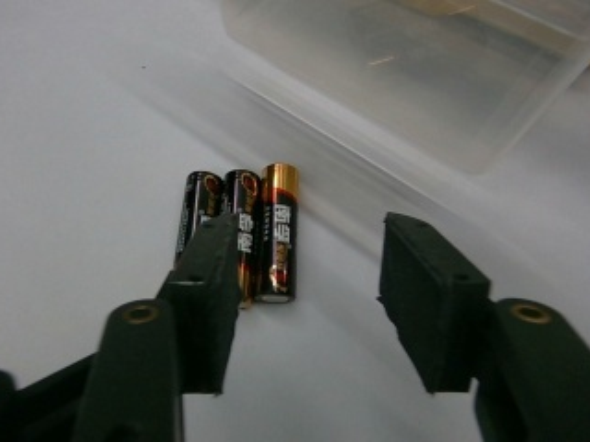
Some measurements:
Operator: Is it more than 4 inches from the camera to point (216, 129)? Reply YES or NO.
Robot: YES
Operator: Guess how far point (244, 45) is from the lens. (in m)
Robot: 0.189 meters
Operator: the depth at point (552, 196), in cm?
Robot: 15.6 centimeters
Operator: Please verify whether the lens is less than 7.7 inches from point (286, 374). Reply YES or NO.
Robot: YES
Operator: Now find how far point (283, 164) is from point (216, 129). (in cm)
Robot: 3.8 centimeters
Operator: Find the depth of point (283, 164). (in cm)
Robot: 15.3 centimeters
